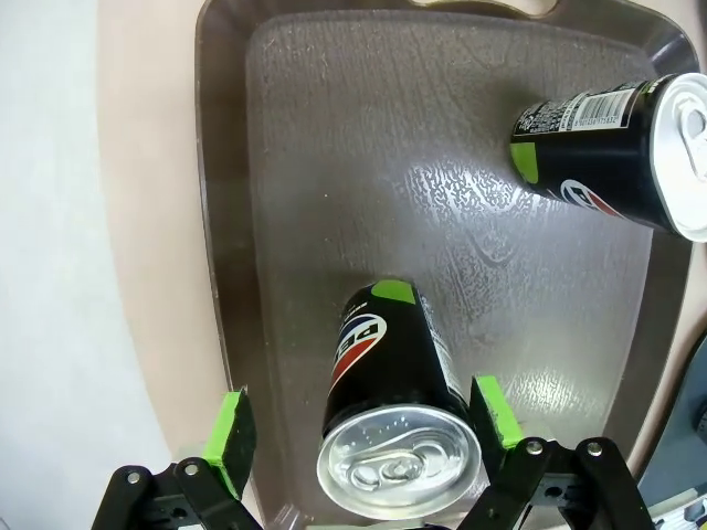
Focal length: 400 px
Question: Is the separation between pixel column 175, row 487 and the camera under 3.9 centimetres?
Answer: No.

Question: Does the gap between the lens and pixel column 672, row 224 exceed 4.7 centimetres?
Answer: Yes.

Question: Pixel column 555, row 419 or pixel column 210, row 207: which one is nearer the camera?
Answer: pixel column 210, row 207

